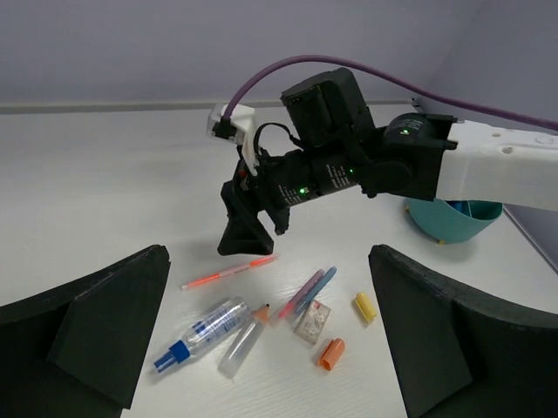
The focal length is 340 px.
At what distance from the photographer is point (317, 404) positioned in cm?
41.2

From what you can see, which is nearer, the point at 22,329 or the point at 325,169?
the point at 22,329

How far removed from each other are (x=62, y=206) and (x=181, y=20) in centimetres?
36.7

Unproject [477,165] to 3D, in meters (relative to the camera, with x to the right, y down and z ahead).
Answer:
(0.160, -0.040, 0.277)

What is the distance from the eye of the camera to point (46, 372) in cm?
7.5

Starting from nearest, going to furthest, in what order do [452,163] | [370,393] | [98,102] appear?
[452,163] → [370,393] → [98,102]

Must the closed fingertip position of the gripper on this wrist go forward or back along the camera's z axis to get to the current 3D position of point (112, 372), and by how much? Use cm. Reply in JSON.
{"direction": "back", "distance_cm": 4.7}

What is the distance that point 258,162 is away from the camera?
380mm

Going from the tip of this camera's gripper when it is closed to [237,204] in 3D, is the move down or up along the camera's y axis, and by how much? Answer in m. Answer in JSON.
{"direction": "up", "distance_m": 0.026}

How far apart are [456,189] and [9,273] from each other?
50.5 centimetres

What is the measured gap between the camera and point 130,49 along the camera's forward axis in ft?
1.930

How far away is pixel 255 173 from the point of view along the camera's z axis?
0.367 meters

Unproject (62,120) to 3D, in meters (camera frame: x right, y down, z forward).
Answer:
(-0.374, -0.160, 0.576)

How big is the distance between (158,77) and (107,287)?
644mm

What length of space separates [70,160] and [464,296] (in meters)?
0.593

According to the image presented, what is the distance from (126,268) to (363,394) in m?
0.416

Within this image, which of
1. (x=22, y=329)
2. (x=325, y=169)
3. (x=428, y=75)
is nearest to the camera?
(x=22, y=329)

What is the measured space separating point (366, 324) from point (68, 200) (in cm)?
46.7

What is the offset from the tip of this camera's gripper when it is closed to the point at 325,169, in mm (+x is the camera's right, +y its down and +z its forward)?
(51, -62, 202)

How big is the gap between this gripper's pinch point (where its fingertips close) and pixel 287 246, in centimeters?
39.2

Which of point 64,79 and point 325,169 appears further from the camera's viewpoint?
point 64,79

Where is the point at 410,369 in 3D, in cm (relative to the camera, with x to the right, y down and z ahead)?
(4.1, 4.9, 10.7)

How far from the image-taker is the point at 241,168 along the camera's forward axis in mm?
368

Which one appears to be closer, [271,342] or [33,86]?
[271,342]

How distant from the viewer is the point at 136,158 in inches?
22.34

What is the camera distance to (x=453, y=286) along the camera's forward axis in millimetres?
94

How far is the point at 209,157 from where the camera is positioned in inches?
24.13
